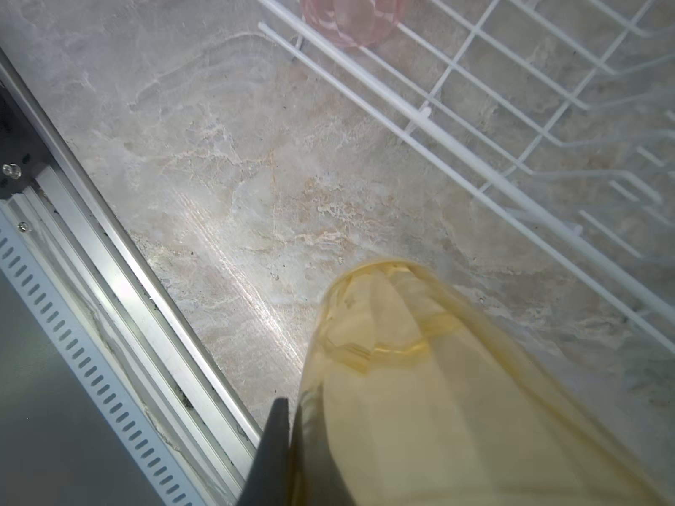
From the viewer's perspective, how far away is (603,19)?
0.240 metres

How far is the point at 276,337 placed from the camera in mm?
259

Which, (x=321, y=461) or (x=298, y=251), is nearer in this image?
(x=321, y=461)

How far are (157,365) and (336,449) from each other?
250 mm

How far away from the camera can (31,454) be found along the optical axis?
0.863ft

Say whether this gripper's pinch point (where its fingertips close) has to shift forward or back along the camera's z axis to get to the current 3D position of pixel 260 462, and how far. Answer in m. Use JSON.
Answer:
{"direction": "back", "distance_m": 0.028}

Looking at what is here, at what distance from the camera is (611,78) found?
0.244 meters

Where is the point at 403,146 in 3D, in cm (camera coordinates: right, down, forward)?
(5.3, -8.2, 24.5)

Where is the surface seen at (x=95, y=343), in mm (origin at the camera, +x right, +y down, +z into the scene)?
(-244, 86, 254)

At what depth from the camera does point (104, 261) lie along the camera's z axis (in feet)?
0.813

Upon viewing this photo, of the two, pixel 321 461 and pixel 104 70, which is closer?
pixel 321 461

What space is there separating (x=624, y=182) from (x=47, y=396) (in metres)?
0.556

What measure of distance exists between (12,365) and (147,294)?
17.4cm

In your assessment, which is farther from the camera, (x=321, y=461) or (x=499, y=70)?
(x=499, y=70)

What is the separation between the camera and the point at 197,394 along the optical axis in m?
0.263

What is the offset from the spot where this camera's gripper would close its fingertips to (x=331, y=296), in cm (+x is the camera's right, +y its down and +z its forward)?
(0.8, -1.5, 15.6)

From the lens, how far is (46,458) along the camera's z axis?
0.866 feet

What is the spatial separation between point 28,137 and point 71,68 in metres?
0.074

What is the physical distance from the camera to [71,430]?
0.262 m

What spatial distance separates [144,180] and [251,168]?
0.104 m

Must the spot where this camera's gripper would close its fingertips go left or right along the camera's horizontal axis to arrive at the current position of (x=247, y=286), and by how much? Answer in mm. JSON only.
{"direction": "left", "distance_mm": 69}

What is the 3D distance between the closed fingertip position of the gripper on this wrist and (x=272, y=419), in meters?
0.015

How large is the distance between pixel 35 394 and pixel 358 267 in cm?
36.1

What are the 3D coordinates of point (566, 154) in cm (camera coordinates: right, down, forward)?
(17.4, -7.1, 24.9)

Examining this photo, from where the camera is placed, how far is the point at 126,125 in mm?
236
